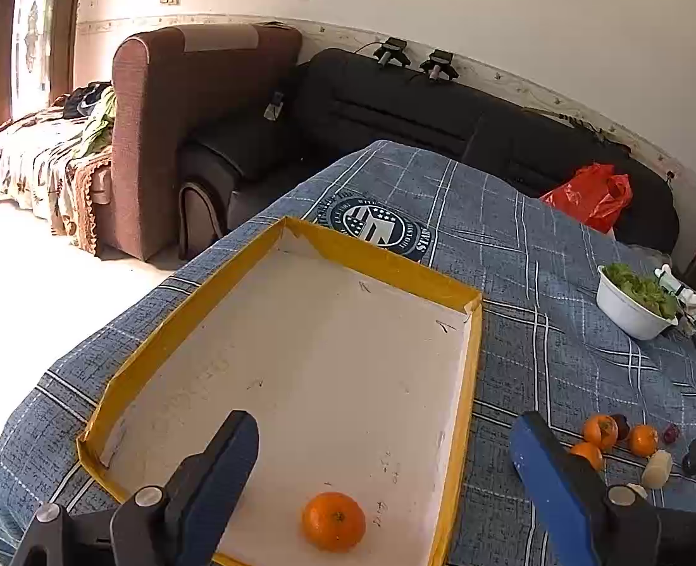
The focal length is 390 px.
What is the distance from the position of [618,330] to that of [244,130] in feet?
4.510

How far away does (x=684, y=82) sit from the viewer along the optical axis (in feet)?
3.638

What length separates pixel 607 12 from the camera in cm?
112.1

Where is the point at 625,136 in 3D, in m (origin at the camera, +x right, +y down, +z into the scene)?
(1.251, -0.712, 1.371)

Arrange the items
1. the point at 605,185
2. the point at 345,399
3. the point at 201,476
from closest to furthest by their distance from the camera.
1. the point at 201,476
2. the point at 345,399
3. the point at 605,185

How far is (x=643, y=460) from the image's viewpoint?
0.939 feet

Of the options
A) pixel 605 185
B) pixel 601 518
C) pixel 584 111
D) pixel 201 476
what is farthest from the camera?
pixel 584 111

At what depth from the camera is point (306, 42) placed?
5.546 feet

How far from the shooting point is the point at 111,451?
0.207 metres

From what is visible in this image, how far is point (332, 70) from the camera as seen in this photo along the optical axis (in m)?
1.515

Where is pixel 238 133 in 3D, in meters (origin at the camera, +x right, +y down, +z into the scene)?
(-0.419, -0.563, 1.353)

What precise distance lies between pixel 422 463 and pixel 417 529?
53 mm

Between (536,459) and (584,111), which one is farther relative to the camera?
(584,111)

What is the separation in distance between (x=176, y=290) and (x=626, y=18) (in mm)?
1973

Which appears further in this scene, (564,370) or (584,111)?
(584,111)

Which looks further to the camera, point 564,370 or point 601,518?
point 564,370

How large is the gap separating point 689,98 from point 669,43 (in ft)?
0.929

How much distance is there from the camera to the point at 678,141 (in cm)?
126.6

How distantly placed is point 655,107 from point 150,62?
2.037 m

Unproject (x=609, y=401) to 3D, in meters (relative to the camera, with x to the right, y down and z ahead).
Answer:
(0.289, 0.128, 0.347)

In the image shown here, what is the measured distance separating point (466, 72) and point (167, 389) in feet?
5.786

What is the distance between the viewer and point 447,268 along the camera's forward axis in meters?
0.472

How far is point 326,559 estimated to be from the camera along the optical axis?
191 millimetres
